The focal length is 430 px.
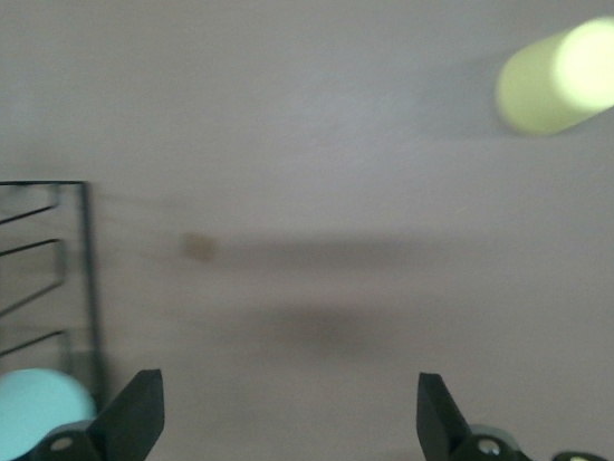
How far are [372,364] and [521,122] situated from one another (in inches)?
9.76

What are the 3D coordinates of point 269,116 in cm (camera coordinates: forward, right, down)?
(37.7, -3.3, -9.9)

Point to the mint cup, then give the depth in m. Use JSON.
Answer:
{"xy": [19, 415], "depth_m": 0.328}

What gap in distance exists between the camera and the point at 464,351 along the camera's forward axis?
0.385m

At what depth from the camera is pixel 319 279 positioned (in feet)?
1.283

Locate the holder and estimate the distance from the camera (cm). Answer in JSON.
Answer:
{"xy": [30, 280], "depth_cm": 42.0}

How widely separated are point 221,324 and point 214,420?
0.319 feet

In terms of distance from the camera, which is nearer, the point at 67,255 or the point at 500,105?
the point at 500,105

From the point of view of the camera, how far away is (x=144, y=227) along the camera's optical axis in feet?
1.320

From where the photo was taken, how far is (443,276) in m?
0.378

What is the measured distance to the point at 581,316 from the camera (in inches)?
14.54

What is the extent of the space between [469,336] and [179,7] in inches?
15.20

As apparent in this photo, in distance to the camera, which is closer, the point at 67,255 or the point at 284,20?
the point at 284,20

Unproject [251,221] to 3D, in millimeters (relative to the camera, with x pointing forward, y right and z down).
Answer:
(391, -49, -8)

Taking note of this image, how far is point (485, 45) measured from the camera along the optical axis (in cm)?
35.0

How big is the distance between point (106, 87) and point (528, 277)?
410 millimetres

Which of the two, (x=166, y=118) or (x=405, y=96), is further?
(x=166, y=118)

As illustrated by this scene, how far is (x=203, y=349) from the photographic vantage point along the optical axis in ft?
1.352

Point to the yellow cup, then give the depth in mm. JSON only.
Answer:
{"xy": [572, 75], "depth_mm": 272}

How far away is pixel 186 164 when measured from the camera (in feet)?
1.281
